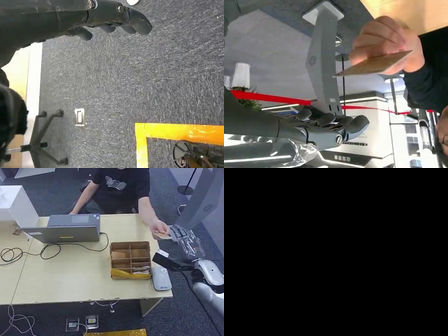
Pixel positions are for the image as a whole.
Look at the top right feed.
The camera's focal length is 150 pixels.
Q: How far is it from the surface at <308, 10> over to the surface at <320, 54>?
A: 1.8 ft.
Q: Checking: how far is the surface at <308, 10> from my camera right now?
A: 5.2 ft.
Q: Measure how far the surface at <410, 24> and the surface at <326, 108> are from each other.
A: 3.1 ft.
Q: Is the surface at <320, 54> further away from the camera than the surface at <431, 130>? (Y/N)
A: N.
